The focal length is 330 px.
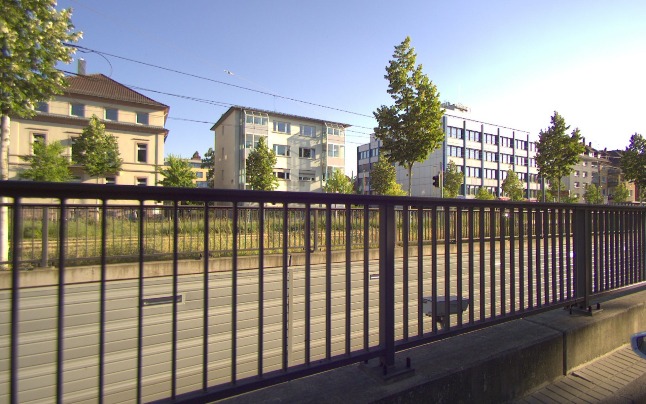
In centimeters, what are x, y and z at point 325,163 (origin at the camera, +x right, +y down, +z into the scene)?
(2, -550, 4590)

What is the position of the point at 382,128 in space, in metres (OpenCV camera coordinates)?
(1.94, -2.47, 11.22)

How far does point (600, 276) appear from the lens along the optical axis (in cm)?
352

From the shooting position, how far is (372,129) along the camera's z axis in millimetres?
11309

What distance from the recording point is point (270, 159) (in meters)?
23.0

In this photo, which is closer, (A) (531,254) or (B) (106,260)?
(A) (531,254)

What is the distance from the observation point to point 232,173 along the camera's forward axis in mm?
40979

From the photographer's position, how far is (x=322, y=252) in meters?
7.63

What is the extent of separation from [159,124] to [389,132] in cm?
3326

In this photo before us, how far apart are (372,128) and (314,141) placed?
35.6 m

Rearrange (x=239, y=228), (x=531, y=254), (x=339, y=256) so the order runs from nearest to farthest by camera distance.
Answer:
1. (x=531, y=254)
2. (x=339, y=256)
3. (x=239, y=228)

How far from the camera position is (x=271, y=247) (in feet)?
26.5

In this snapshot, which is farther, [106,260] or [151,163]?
[151,163]

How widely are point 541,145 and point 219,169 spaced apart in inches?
1585

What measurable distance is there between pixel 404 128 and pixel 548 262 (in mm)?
8010

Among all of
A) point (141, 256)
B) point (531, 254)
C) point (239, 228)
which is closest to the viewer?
point (531, 254)

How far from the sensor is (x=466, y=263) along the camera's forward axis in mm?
10224

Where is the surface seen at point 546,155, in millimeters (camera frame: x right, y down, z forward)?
(10910, -2312, 16339)

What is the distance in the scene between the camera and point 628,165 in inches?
834

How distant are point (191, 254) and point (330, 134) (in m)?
41.0

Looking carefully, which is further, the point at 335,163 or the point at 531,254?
the point at 335,163

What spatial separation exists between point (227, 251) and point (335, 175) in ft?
115

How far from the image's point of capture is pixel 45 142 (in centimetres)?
2670
